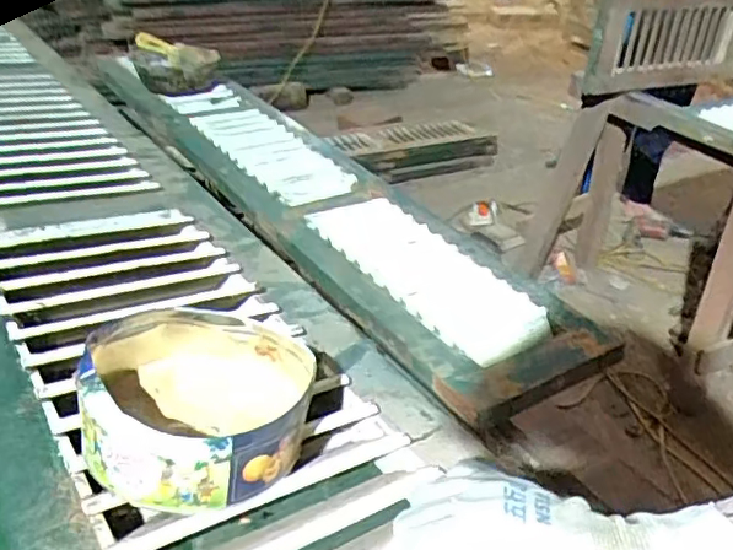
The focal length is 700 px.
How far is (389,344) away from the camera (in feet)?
3.183

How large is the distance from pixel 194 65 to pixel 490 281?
3.142 feet

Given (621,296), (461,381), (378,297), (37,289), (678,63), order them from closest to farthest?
(37,289)
(461,381)
(378,297)
(678,63)
(621,296)

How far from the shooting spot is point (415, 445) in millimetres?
539

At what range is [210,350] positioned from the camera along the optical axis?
554 mm

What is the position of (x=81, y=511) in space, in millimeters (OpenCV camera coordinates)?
(-179, 148, 442)

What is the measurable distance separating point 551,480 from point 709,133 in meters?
0.888

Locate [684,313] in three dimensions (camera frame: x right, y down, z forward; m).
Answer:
(1.021, 0.124, 2.245)

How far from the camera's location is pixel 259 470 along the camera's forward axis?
1.451 ft

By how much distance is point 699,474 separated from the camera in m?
1.731

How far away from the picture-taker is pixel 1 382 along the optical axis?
0.538 m

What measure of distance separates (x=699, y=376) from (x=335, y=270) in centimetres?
133.2

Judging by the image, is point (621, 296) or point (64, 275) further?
point (621, 296)

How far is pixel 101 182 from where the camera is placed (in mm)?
847

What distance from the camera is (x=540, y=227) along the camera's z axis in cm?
225.7

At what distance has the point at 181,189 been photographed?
2.842 ft

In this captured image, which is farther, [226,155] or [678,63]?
[678,63]

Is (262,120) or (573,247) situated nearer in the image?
(262,120)

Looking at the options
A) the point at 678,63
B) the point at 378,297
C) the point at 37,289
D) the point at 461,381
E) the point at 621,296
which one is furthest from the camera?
the point at 621,296

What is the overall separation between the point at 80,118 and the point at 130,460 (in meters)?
0.742

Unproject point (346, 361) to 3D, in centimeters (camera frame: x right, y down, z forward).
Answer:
(-1.7, 7.6, 61.7)

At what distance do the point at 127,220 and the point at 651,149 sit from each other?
2335 mm

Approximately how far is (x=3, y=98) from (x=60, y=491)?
0.787 meters
